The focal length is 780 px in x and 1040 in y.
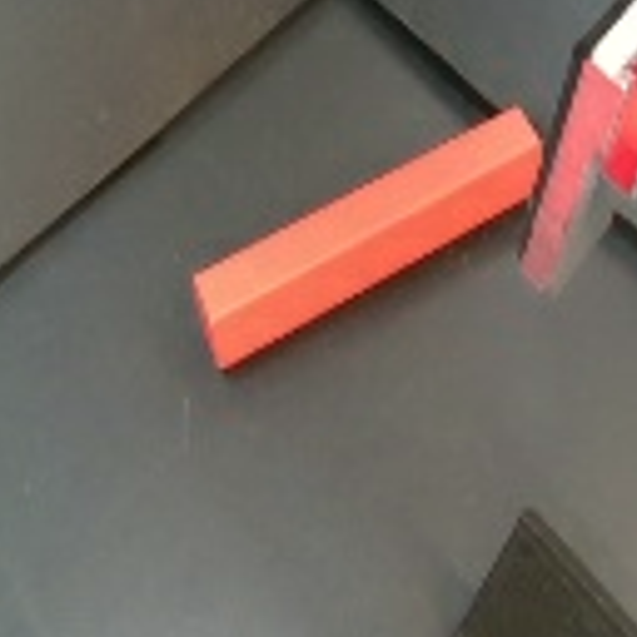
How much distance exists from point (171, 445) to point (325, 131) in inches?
5.26

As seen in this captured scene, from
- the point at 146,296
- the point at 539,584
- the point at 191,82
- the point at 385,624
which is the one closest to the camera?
the point at 539,584

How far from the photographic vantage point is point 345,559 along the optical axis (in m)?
0.289

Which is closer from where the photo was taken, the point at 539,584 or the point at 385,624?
the point at 539,584

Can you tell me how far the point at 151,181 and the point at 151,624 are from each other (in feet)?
0.486

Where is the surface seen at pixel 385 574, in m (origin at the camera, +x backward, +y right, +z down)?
(-0.287, 0.024, 0.068)

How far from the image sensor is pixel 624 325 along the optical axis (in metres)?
0.325

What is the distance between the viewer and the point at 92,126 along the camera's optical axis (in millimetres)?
340

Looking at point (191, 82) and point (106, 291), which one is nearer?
point (106, 291)

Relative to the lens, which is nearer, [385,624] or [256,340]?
[385,624]

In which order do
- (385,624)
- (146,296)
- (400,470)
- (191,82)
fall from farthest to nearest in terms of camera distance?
1. (191,82)
2. (146,296)
3. (400,470)
4. (385,624)

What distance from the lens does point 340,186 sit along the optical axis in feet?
1.160

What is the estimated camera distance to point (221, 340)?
0.297 metres

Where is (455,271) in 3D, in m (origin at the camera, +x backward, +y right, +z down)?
(-0.336, 0.059, -0.016)

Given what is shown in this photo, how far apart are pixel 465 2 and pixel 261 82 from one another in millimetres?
103

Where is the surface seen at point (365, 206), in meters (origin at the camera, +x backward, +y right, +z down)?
(-0.313, 0.019, -0.034)

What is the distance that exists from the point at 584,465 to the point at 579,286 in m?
0.061

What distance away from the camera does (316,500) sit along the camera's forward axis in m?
0.297

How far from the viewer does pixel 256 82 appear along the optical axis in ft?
1.242

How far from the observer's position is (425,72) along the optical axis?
38.1cm

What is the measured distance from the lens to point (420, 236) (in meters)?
0.317

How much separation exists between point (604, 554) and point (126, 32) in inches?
10.00

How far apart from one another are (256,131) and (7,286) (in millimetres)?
122
